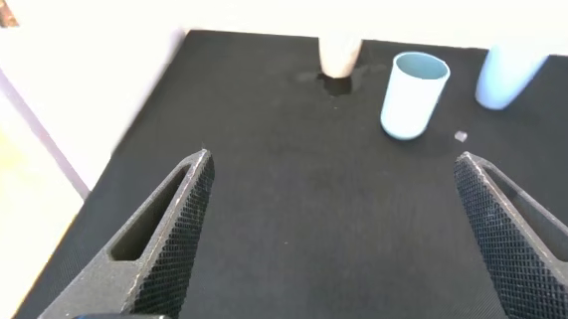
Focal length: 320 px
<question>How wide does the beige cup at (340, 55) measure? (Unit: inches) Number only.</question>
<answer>2.6</answer>
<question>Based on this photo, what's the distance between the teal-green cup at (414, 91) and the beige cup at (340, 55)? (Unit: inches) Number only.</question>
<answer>7.1</answer>
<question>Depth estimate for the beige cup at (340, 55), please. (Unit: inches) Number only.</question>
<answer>20.7</answer>
